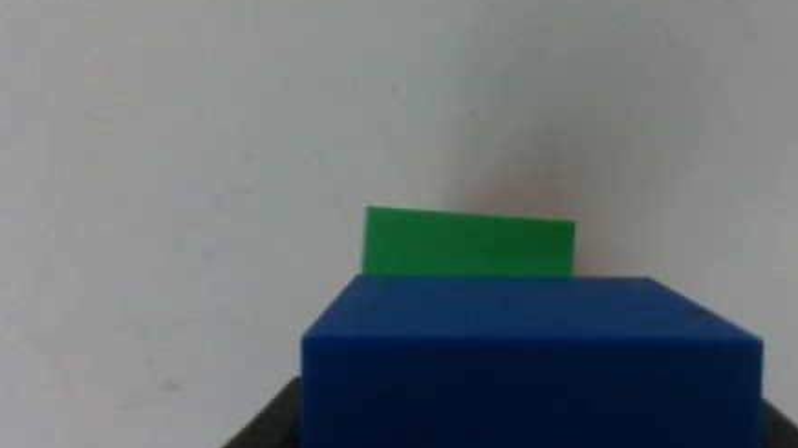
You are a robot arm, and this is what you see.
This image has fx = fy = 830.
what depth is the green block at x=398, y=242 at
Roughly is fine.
20 centimeters
